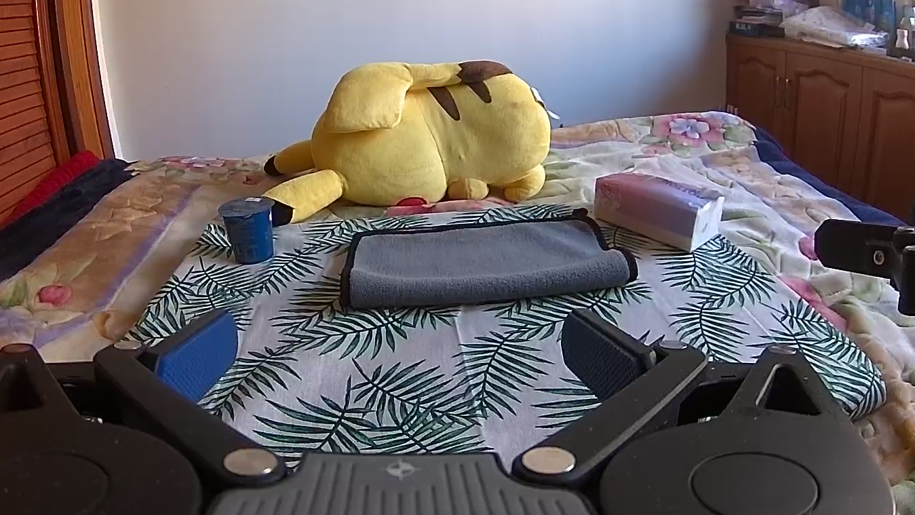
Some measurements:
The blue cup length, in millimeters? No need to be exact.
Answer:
79mm.
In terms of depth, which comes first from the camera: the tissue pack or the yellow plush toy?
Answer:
The tissue pack.
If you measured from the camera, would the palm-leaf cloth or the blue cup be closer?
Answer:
The palm-leaf cloth.
